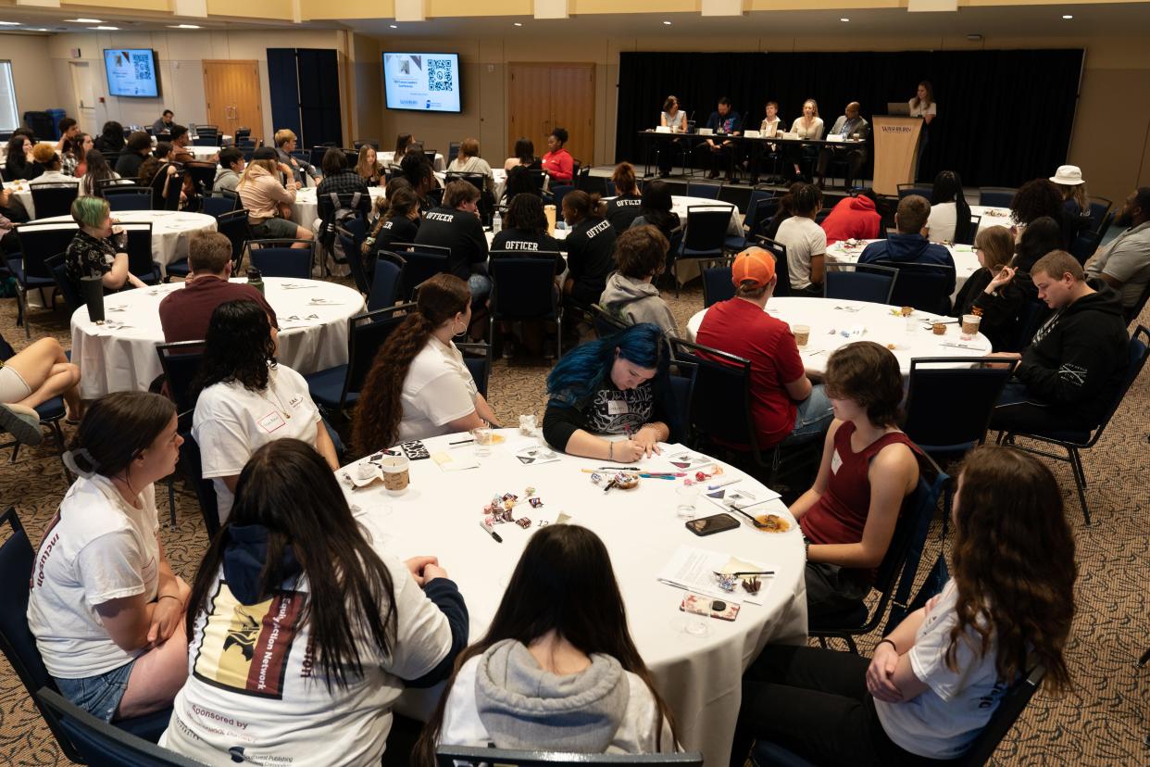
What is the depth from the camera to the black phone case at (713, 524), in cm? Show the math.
Edges: (688, 530), (736, 519)
True size parallel to the image plane ≈ 15.6 cm
Size in the image = √((736 - 688)² + (530 - 519)²) = 49 px
Focal length ≈ 840 px
Distance from the camera = focal length × true size / size in the image = 840 × 15.6 / 49 = 267.4 cm
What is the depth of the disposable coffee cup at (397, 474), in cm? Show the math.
Edges: (395, 455), (395, 493)
True size parallel to the image plane ≈ 12.6 cm
Size in the image = 493 - 455 = 38 px
Distance from the camera = focal length × true size / size in the image = 840 × 12.6 / 38 = 278.5 cm
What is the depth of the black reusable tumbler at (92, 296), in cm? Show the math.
Edges: (91, 275), (94, 322)
True size parallel to the image plane ≈ 26.7 cm
Size in the image = √((94 - 91)² + (322 - 275)²) = 47 px
Distance from the camera = focal length × true size / size in the image = 840 × 26.7 / 47 = 477.2 cm
